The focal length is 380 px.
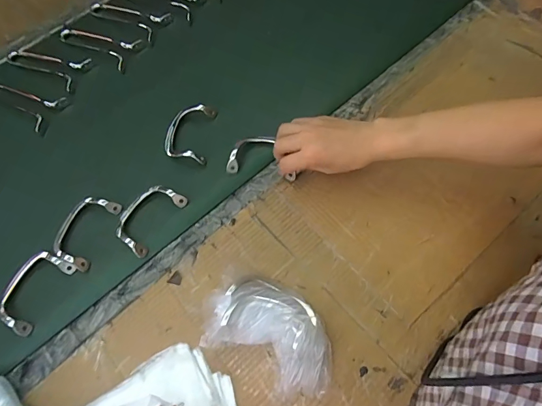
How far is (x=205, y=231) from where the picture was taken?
0.53m

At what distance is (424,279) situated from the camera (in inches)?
18.80

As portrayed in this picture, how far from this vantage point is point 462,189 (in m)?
0.52

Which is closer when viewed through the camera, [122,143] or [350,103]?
[350,103]

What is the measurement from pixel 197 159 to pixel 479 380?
429 millimetres

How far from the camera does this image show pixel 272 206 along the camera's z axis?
0.54 metres

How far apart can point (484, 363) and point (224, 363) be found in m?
0.29

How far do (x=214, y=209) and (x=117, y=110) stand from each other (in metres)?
0.28

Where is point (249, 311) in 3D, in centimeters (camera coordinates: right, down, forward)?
(-2.5, 12.5, 44.3)

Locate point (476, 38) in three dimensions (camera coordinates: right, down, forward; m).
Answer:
(0.341, -0.274, 0.624)

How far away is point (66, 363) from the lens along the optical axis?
1.543 feet

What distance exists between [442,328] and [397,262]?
0.09m

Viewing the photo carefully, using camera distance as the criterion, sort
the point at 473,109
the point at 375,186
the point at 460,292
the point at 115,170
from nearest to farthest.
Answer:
the point at 473,109
the point at 460,292
the point at 375,186
the point at 115,170

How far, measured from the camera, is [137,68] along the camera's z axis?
67.5cm

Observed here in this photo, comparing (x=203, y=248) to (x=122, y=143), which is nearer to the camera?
(x=203, y=248)

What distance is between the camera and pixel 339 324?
1.525 feet

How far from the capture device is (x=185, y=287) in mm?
498

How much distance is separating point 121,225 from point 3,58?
43.8 cm

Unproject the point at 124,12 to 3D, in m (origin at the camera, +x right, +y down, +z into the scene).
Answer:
(-0.278, -0.364, 0.721)

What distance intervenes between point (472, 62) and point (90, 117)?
0.64 m

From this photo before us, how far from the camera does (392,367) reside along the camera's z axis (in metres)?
0.44

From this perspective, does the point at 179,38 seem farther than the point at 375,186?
Yes

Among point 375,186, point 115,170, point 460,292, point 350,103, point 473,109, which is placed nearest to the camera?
point 473,109
